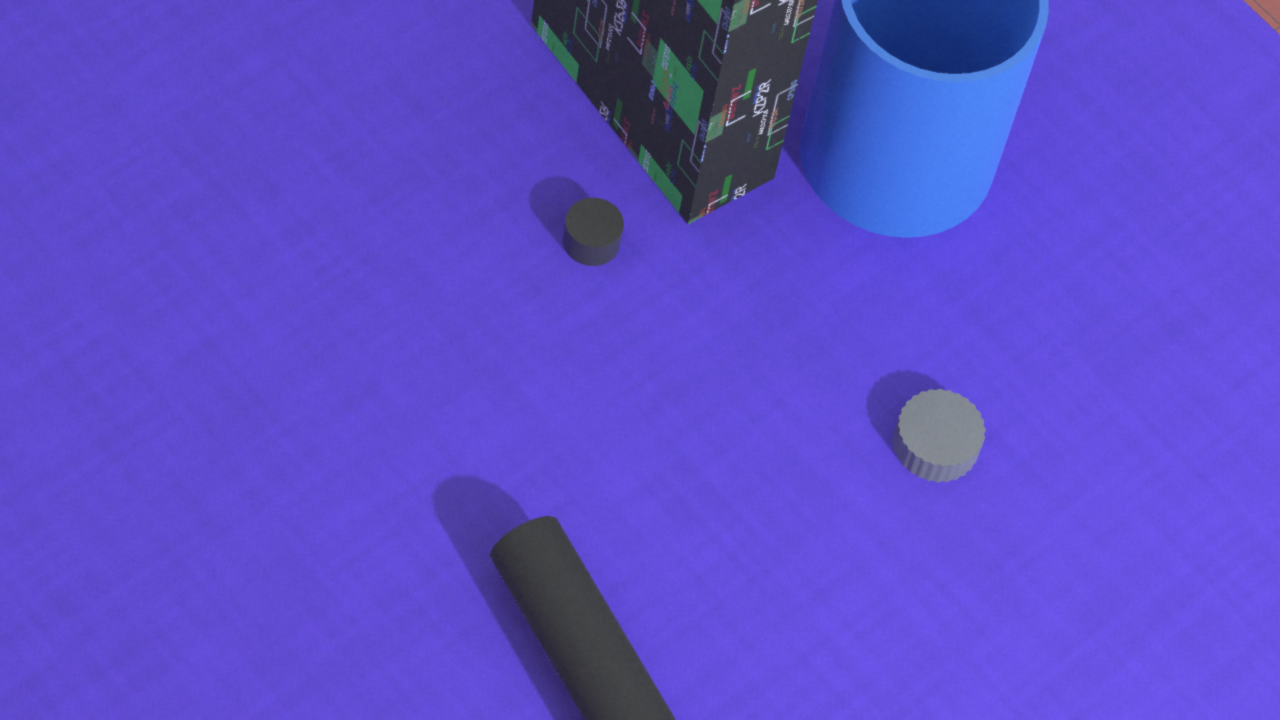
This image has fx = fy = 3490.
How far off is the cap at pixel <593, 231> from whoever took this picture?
117 centimeters

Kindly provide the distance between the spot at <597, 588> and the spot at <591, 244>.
13 centimeters

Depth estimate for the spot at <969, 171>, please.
117 centimeters

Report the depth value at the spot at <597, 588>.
110 centimeters

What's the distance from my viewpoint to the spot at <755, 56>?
112 centimeters

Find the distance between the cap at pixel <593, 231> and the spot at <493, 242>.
4 centimeters

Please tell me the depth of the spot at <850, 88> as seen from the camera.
115 centimeters

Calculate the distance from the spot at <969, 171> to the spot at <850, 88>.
6 centimeters

